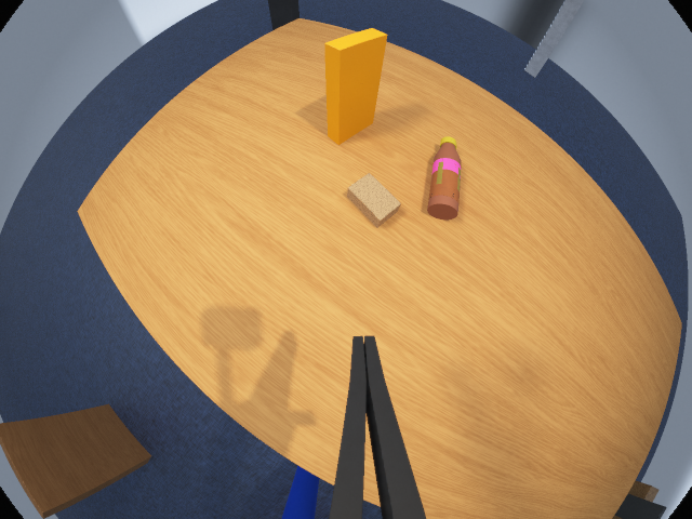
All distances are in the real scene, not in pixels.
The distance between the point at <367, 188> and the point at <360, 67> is 17.9 centimeters.
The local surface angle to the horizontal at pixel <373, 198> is 0 degrees.
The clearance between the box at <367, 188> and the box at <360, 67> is 9.0 centimeters.
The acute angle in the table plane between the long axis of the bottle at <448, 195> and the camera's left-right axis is 75 degrees.
